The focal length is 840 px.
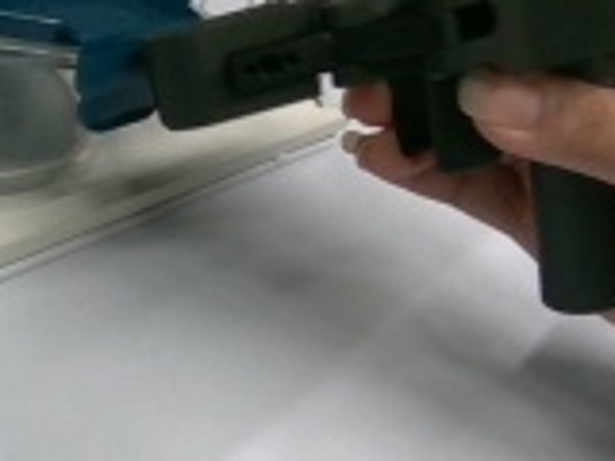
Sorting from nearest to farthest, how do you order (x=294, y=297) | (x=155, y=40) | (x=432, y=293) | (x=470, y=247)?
(x=155, y=40) < (x=294, y=297) < (x=432, y=293) < (x=470, y=247)

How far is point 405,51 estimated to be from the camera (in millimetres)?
199

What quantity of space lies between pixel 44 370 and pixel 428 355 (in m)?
0.143

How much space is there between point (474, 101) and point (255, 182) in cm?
14.9

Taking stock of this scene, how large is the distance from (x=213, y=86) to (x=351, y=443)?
117mm

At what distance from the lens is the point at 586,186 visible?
0.826 feet

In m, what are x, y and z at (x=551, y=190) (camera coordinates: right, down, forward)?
(0.069, -0.011, 0.254)

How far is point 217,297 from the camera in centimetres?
27.9

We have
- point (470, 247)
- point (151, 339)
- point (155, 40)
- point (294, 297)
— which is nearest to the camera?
point (155, 40)

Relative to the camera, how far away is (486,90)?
210 millimetres

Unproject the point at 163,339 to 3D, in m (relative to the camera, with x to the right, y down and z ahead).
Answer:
(-0.044, 0.034, 0.251)

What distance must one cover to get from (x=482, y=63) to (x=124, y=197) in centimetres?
13.1

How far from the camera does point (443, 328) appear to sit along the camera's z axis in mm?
324

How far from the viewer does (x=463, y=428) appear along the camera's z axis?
0.283 m

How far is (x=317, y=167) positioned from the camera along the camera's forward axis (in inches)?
14.94

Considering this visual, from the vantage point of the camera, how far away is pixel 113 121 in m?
0.224

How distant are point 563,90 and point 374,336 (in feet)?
0.387

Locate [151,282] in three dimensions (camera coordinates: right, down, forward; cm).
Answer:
(-5.1, 1.7, 27.0)

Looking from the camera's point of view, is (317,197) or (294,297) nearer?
(294,297)

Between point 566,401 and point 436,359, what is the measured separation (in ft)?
0.181

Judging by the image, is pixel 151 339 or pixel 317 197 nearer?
pixel 151 339

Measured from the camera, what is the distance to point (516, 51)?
0.200 meters

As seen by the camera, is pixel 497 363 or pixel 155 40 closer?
pixel 155 40
